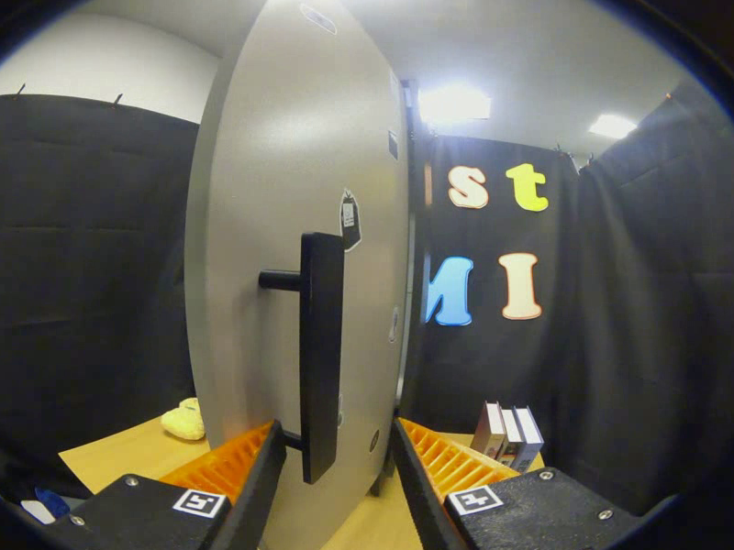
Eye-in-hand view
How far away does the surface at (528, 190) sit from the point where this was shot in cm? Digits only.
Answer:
120.2
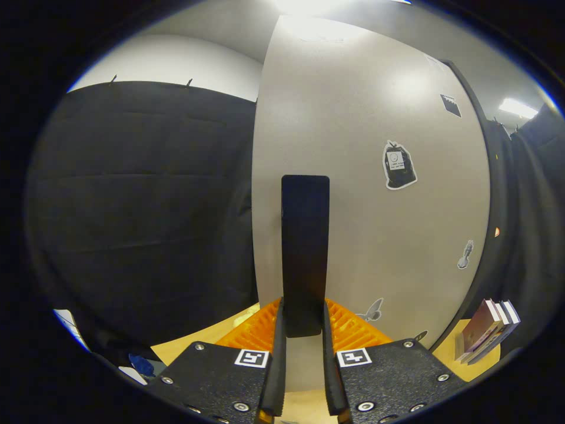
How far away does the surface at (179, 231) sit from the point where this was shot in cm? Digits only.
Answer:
85.6
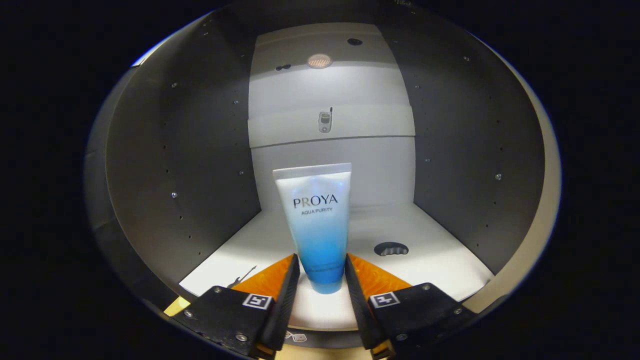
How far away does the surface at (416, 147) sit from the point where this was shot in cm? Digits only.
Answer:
27.8
